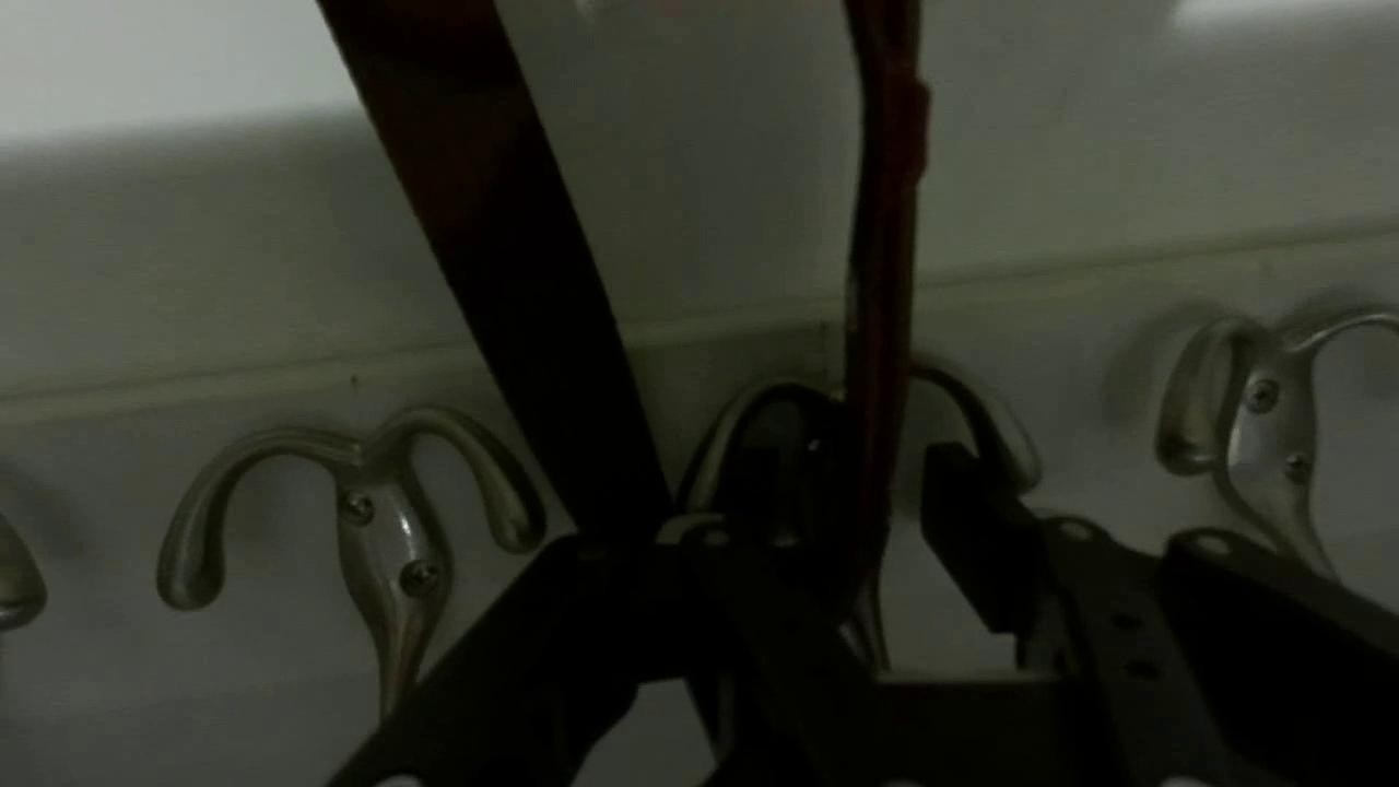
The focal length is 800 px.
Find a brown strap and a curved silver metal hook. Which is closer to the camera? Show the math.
Brown strap: pixel (541, 351), depth ≈ 14.1 cm
Curved silver metal hook: pixel (396, 559), depth ≈ 16.4 cm
Compare the depths: 14.1 < 16.4
Closer: brown strap
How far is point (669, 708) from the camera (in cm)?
18.2
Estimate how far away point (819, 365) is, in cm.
16.6
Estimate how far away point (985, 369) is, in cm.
16.9
